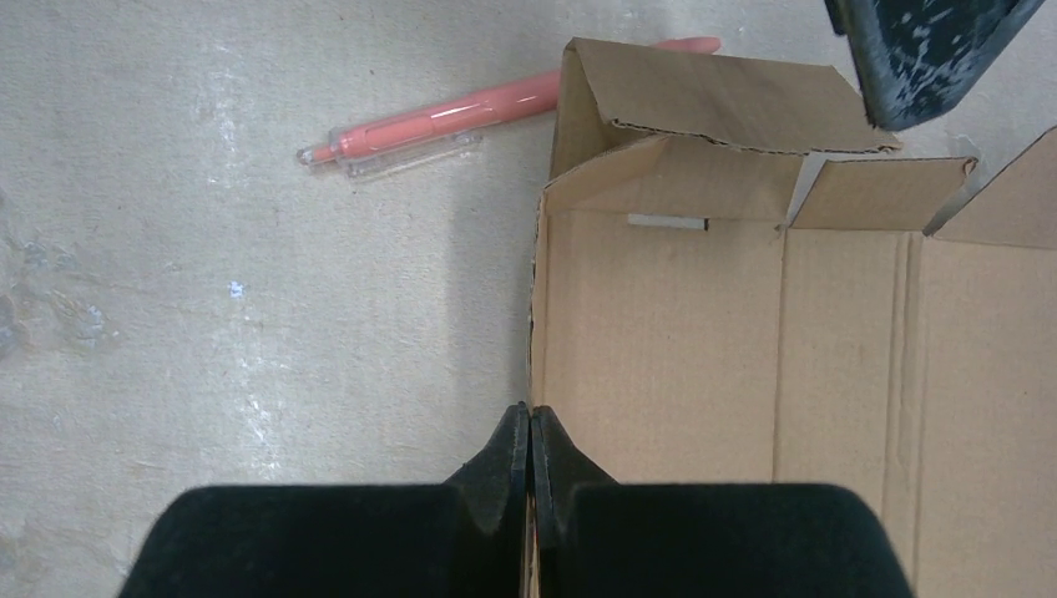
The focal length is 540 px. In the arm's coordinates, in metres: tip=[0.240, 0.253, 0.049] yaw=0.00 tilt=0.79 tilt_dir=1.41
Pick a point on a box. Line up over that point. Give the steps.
Box: pixel (783, 341)
Where the gripper would land: (511, 416)
Gap right in the picture ≈ 0.099 m
Gap up in the picture ≈ 0.024 m
Picture right, in the arm's axes = (cos(yaw), sin(yaw)) = (cos(0.00), sin(0.00)) = (1.000, 0.000)
Picture up, in the arm's axes = (-sin(yaw), cos(yaw)) = (0.000, 1.000)
Move = gap right · picture right + gap up · picture up = 0.099 · (1.000, 0.000) + 0.024 · (0.000, 1.000) = (0.099, 0.024) m
Goal = tip + move = (0.240, 0.253) + (0.099, 0.024) = (0.339, 0.277) m
Distance to move = √(0.099² + 0.024²) = 0.102 m
Lined up before moving (within 0.02 m)? 0.102 ≥ 0.02, so no
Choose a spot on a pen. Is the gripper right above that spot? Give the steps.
Pen: pixel (438, 123)
Where the gripper would land: (511, 416)
Gap right in the picture ≈ -0.025 m
Gap up in the picture ≈ 0.096 m
Picture right, in the arm's axes = (cos(yaw), sin(yaw)) = (cos(0.00), sin(0.00)) = (1.000, 0.000)
Picture up, in the arm's axes = (-sin(yaw), cos(yaw)) = (0.000, 1.000)
Move = gap right · picture right + gap up · picture up = -0.025 · (1.000, 0.000) + 0.096 · (0.000, 1.000) = (-0.025, 0.096) m
Goal = tip + move = (0.240, 0.253) + (-0.025, 0.096) = (0.215, 0.349) m
Distance to move = √((-0.025)² + 0.096²) = 0.099 m
Lined up (within 0.02 m)? 0.099 ≥ 0.02, so no
